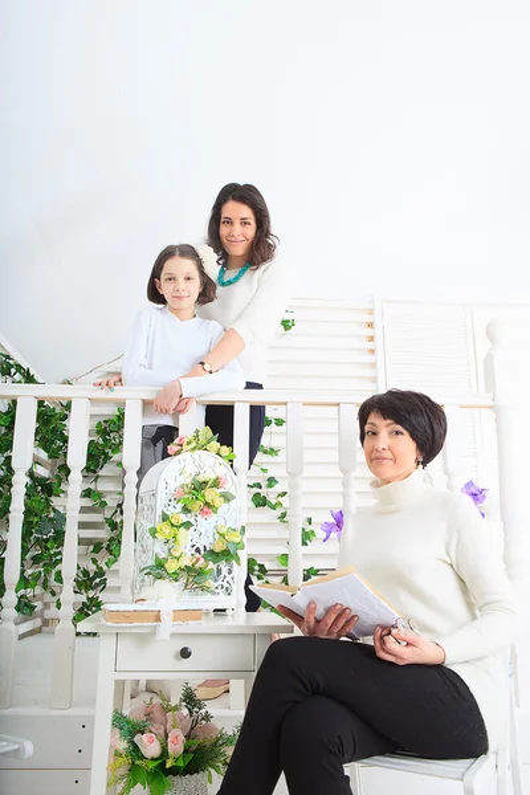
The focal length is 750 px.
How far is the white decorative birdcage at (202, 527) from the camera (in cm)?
171.1
